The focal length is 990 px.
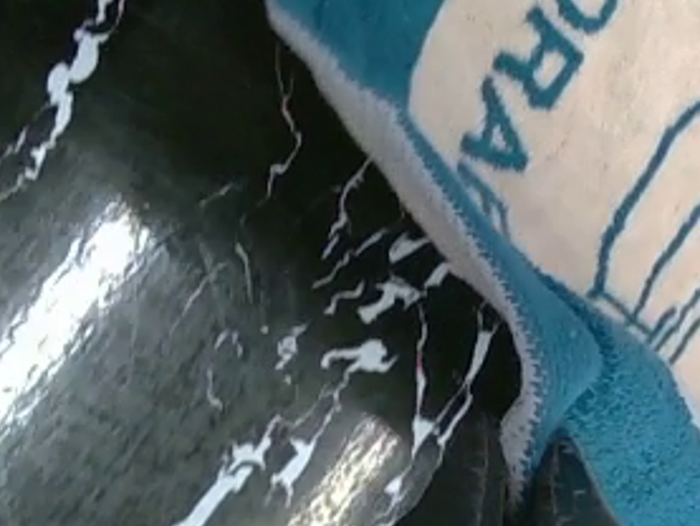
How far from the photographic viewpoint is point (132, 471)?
0.932ft

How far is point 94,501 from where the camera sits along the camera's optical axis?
282 mm

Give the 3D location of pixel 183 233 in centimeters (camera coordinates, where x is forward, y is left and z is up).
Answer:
(27.2, 4.2, 0.7)

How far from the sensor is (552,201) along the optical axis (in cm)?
31.0

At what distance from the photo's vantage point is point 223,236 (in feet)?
0.904

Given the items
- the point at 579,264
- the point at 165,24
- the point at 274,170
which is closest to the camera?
the point at 165,24

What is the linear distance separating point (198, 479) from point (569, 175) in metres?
0.145

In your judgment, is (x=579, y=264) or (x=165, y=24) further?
(x=579, y=264)

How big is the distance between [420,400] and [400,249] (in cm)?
5.2

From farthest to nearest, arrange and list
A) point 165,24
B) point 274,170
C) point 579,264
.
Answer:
1. point 579,264
2. point 274,170
3. point 165,24

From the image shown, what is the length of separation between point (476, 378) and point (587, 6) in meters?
0.122

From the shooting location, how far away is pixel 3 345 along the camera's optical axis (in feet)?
0.860

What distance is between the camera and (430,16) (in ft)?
0.905

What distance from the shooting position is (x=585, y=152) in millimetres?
310

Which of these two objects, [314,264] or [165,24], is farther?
[314,264]

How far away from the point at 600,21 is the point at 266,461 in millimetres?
167

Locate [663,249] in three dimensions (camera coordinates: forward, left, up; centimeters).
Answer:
(33.5, -11.0, 0.5)

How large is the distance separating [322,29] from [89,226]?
7.7 centimetres

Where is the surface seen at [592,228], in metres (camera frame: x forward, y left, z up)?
(0.319, -0.080, 0.011)

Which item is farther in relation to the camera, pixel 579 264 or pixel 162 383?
pixel 579 264

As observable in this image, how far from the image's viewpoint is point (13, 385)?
266mm

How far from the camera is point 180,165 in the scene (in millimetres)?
267

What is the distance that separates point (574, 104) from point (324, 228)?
0.088m
